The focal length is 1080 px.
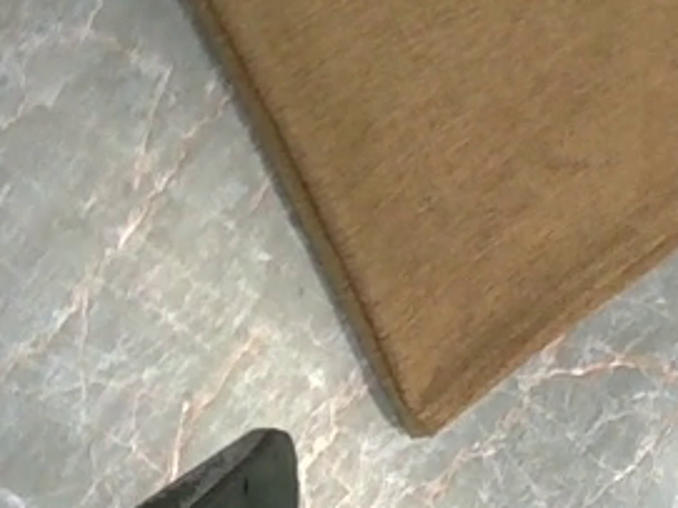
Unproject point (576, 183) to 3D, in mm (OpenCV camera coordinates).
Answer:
(86, -25, 384)

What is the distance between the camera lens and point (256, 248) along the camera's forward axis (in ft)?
1.11

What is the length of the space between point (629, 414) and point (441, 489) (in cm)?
8.5

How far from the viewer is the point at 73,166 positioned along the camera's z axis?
1.043ft

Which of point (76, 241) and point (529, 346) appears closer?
point (76, 241)

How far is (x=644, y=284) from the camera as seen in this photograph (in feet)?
1.32

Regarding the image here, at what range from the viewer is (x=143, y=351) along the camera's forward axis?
0.33m

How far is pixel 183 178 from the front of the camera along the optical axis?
33.0cm

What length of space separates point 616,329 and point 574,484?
0.198 ft

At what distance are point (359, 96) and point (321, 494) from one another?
0.13 meters

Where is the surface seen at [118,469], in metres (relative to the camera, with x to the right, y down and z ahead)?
(-0.061, 0.062, 0.323)

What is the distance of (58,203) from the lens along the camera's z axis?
31.6 centimetres

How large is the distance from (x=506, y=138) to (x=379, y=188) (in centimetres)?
5.2

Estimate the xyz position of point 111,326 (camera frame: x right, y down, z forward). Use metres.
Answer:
(-0.062, 0.021, 0.322)

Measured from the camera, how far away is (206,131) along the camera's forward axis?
1.094ft

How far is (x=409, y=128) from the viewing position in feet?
1.17

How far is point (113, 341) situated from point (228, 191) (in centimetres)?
5.5

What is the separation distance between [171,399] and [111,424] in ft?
0.06

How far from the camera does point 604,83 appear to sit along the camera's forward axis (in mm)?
389
